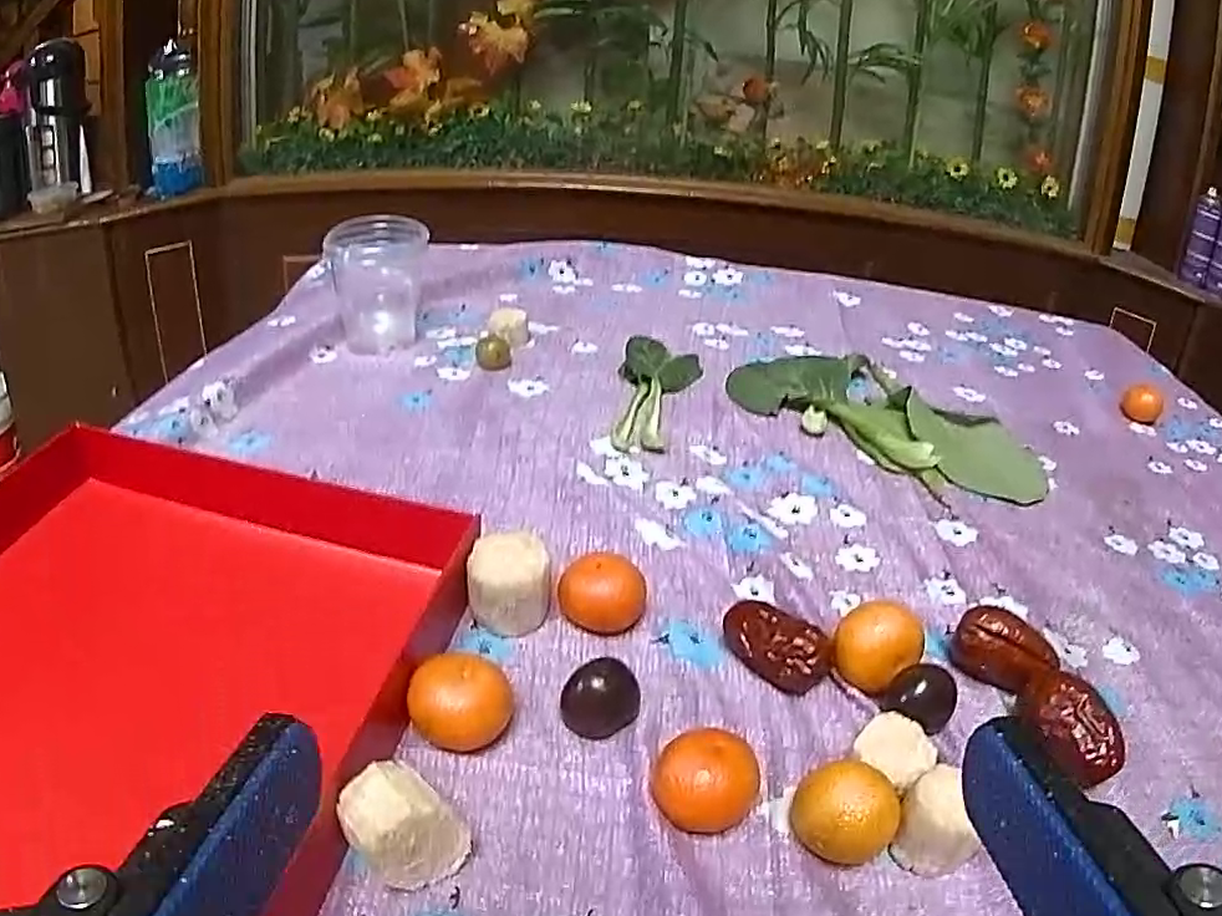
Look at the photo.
Q: Determine the physical width of the small orange @ (600, 593). Use cm.
A: 3.4 centimetres
Q: If you stretched a string from the small orange @ (600, 593) straight to the red tray @ (69, 660), how long would it be? Use cm.
A: 22.0 centimetres
